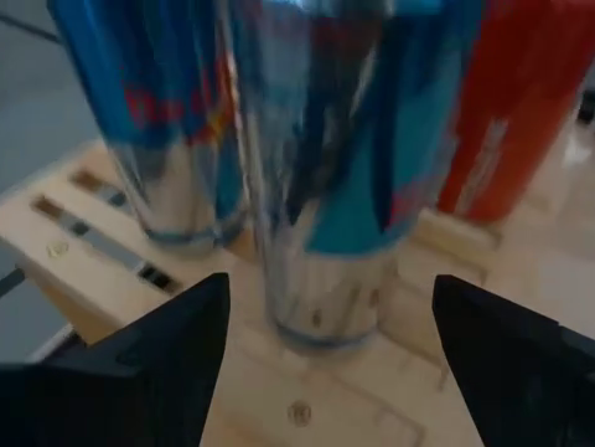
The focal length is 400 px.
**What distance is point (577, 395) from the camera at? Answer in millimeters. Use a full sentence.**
The distance from the camera to point (577, 395) is 59 millimeters.

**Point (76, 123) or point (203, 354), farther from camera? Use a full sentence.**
Depth comparison of point (76, 123) and point (203, 354): the farther is point (76, 123).

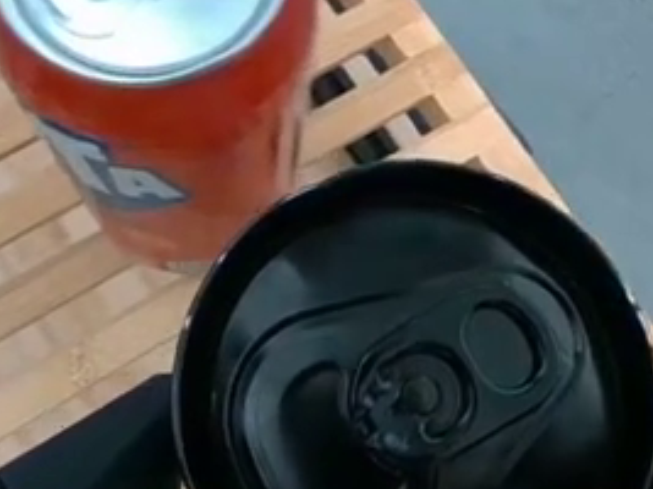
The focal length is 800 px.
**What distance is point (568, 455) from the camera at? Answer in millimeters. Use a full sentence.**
The distance from the camera to point (568, 455) is 93 millimeters.

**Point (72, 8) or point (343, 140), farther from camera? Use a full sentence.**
Depth comparison of point (72, 8) and point (343, 140): the farther is point (343, 140).

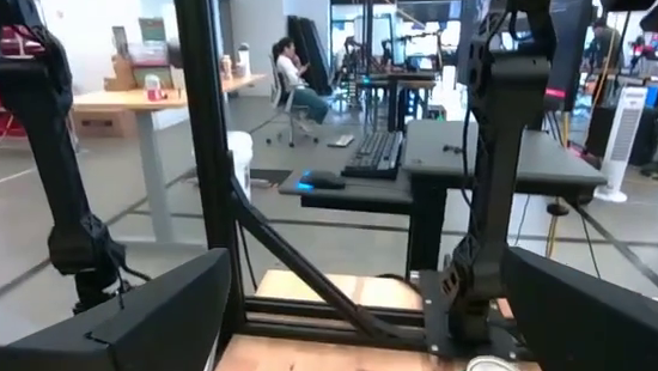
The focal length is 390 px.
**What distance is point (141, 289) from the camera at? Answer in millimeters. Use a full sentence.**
The distance from the camera to point (141, 289) is 78 millimeters.

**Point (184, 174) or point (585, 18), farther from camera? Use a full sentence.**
Depth comparison of point (184, 174) and point (585, 18): the farther is point (184, 174).

